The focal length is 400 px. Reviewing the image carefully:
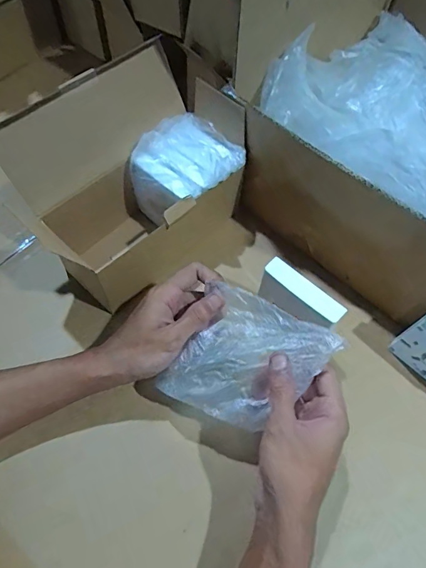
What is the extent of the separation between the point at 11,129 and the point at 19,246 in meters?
0.176

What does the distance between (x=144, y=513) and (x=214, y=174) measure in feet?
1.103

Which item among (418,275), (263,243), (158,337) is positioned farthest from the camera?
(263,243)

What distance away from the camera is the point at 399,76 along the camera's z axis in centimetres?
43.0

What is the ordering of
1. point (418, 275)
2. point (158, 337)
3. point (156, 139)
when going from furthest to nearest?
point (156, 139) > point (418, 275) > point (158, 337)

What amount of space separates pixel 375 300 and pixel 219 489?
260 millimetres

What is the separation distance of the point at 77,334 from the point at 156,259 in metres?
0.134

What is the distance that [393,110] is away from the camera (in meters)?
0.438

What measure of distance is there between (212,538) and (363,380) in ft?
0.706

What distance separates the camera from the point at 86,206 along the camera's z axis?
492mm

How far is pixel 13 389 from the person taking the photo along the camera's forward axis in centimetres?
35.7

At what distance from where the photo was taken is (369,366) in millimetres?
443

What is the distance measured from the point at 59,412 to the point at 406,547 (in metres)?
0.349

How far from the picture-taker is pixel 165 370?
1.225ft

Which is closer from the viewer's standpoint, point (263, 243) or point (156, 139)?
point (156, 139)

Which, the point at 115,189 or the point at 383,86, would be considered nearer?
the point at 383,86

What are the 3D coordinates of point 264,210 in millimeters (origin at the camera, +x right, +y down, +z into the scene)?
(65, -93, 508)

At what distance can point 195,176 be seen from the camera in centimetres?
44.5

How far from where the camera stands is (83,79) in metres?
0.390

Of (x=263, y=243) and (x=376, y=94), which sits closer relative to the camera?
(x=376, y=94)

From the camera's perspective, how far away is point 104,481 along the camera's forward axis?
0.379m

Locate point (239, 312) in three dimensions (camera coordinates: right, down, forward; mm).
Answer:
(24, 26, 371)

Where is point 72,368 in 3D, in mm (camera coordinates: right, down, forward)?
(-126, 76, 364)
